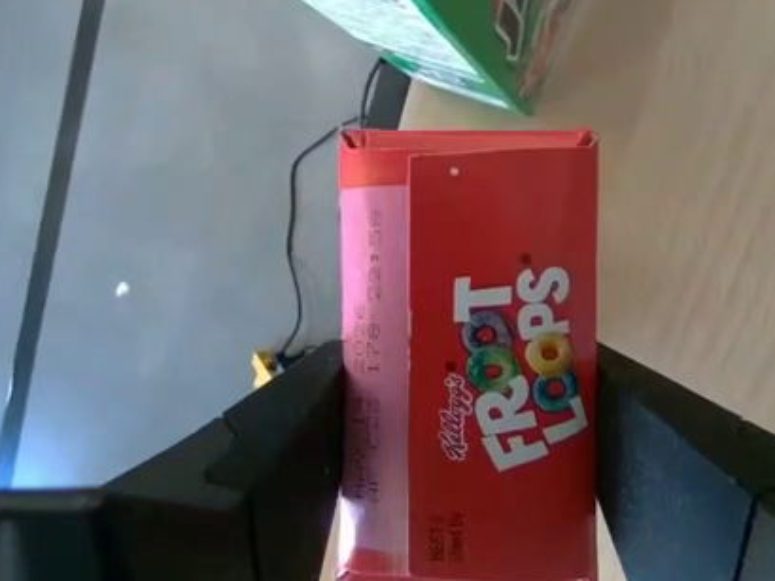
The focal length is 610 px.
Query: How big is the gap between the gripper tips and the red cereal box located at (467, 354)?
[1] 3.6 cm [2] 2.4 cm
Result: 2
